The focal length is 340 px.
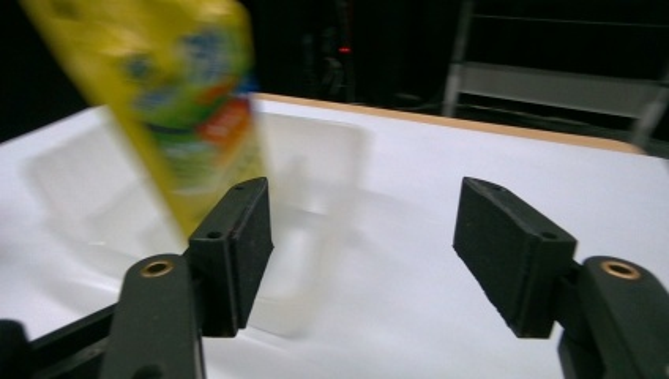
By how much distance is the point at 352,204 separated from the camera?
13.18 inches

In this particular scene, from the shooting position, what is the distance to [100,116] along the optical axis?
53.7 centimetres

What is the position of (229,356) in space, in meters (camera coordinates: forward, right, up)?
(0.220, -0.067, -0.107)

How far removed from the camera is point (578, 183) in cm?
34.6

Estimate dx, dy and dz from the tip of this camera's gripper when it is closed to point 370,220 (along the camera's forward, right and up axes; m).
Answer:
(0.205, 0.024, -0.022)

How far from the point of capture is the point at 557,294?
69mm

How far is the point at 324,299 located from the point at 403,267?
0.067m

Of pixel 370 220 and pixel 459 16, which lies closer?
pixel 370 220

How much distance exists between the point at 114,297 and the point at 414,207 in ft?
0.858

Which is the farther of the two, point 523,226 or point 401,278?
point 401,278

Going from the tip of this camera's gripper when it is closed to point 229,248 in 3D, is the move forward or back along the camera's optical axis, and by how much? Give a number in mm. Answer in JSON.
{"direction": "back", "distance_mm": 42}

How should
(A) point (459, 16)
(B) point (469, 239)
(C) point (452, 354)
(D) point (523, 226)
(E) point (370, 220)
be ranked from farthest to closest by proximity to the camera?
(A) point (459, 16) > (E) point (370, 220) > (C) point (452, 354) > (B) point (469, 239) > (D) point (523, 226)

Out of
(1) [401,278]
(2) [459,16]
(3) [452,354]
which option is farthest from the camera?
(2) [459,16]

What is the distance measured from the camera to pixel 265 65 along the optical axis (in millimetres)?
1541

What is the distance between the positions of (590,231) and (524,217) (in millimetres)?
282

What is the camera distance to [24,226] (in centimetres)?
33.0

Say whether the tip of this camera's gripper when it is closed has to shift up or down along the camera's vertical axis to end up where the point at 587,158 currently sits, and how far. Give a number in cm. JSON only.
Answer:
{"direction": "up", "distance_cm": 4.1}

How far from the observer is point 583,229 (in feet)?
0.963

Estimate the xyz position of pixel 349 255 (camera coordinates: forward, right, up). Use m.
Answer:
(0.284, 0.013, -0.054)

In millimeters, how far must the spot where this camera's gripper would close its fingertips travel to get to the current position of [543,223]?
53

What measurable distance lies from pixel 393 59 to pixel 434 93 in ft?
1.033

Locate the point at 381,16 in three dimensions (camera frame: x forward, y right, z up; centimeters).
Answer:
(165.1, 22.8, 83.3)

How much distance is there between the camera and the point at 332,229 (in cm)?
30.8

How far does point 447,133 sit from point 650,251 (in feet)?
0.781

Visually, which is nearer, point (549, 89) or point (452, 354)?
point (452, 354)

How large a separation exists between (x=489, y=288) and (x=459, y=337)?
0.163 meters

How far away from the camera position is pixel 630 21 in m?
1.316
